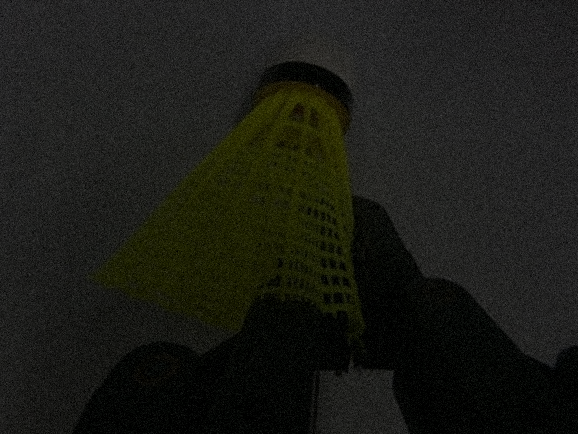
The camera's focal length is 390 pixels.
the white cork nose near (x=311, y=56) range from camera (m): 0.091
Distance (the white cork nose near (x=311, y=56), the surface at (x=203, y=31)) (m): 0.051
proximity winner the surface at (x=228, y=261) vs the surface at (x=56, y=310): surface at (x=228, y=261)
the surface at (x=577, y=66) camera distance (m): 0.131
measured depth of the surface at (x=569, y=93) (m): 0.130
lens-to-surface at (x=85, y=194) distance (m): 0.117
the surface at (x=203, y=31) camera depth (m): 0.124
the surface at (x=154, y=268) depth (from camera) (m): 0.076
